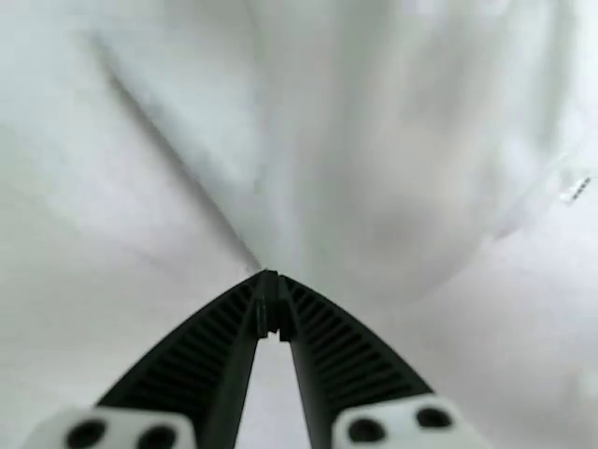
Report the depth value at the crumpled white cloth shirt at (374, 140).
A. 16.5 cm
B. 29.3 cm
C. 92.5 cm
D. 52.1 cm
A. 16.5 cm
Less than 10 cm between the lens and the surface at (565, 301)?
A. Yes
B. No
B. No
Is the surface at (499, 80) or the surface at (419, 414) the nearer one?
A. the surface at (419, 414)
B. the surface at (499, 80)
A. the surface at (419, 414)
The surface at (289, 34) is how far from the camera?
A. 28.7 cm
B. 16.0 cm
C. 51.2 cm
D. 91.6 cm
B. 16.0 cm
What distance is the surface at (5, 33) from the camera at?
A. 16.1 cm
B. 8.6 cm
A. 16.1 cm
